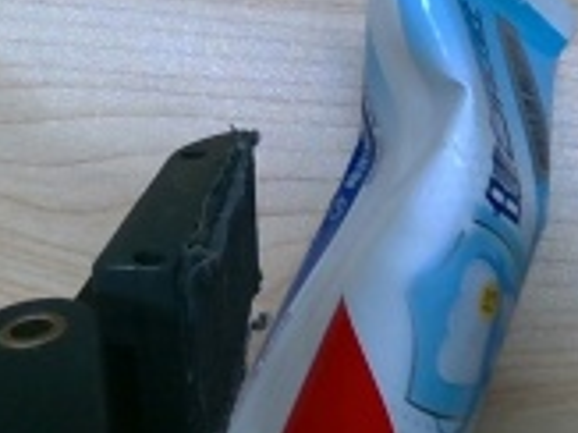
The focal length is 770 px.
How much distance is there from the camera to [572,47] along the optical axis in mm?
149

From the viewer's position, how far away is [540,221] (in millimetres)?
102

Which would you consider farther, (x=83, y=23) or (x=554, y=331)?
(x=83, y=23)

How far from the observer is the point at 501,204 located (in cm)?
10.6

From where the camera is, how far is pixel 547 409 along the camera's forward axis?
0.14 meters

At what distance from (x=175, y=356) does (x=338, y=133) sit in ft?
0.27

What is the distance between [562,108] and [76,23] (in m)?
0.10

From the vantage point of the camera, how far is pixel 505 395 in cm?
13.7

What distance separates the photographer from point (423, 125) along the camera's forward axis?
10.9 cm

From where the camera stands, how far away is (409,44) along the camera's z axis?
110mm

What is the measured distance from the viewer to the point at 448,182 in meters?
0.10

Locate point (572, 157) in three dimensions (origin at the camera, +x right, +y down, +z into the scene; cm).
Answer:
(5.5, -1.1, 14.4)

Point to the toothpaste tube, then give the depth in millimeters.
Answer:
(420, 275), 101 millimeters

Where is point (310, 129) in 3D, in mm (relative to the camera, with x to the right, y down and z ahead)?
(5, -17, 150)

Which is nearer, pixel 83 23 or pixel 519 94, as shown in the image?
pixel 519 94

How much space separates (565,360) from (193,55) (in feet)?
0.30

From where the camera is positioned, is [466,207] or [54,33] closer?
[466,207]

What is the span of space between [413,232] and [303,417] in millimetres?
28
